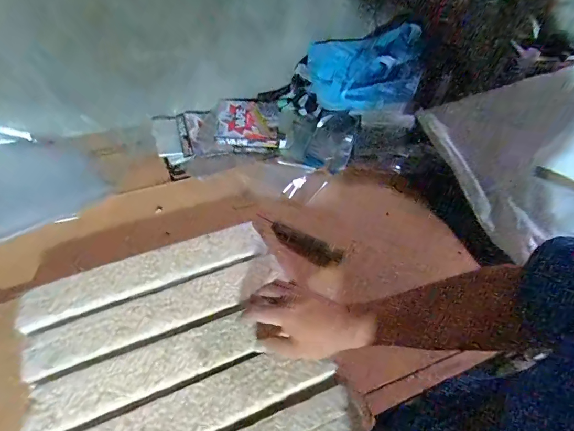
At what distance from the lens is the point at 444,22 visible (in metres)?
0.789

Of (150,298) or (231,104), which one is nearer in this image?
(150,298)

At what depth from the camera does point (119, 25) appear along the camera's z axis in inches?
27.57

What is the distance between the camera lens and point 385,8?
783 mm

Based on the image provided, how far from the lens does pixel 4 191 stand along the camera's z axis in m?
0.816

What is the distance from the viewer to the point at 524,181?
76.9cm

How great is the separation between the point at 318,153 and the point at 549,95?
0.444 m

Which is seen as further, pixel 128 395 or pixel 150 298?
pixel 150 298

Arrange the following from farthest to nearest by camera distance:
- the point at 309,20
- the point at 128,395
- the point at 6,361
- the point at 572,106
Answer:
the point at 309,20 → the point at 572,106 → the point at 6,361 → the point at 128,395

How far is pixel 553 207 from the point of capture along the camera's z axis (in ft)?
2.426

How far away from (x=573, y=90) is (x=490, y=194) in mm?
227

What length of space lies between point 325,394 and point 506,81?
694 millimetres

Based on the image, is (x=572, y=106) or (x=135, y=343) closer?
(x=135, y=343)

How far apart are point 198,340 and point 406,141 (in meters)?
0.559

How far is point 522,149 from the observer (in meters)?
0.767

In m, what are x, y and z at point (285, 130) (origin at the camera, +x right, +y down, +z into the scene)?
(-0.004, -0.187, 0.869)

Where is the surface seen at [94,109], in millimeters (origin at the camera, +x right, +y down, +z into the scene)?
(-397, -217, 802)

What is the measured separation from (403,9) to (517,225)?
47.3cm

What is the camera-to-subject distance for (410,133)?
0.797 meters

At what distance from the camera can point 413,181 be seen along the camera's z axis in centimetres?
78.7

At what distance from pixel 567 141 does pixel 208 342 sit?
0.745 meters

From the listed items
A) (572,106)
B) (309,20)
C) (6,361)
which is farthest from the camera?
(309,20)

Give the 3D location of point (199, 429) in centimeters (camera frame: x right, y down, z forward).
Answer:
(-10.6, 26.0, 45.4)
